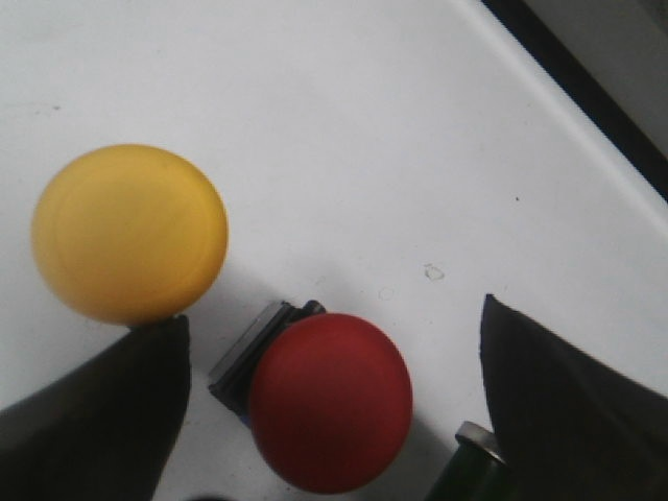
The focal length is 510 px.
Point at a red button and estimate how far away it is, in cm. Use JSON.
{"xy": [330, 404], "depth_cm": 11.4}
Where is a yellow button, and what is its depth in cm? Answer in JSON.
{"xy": [130, 221], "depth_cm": 10.7}
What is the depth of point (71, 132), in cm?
17.6
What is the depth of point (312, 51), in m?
0.210
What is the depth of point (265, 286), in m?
0.189
